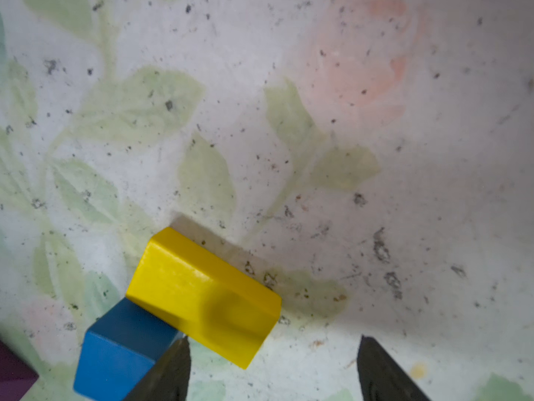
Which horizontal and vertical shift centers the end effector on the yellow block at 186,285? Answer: Shift 3.5 centimeters left and 1.5 centimeters up.
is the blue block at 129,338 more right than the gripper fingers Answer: Nope.
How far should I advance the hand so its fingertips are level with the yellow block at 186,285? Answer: 1.7 centimeters in the pointing direction.
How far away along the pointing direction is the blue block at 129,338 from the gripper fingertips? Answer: 0.7 centimeters forward.
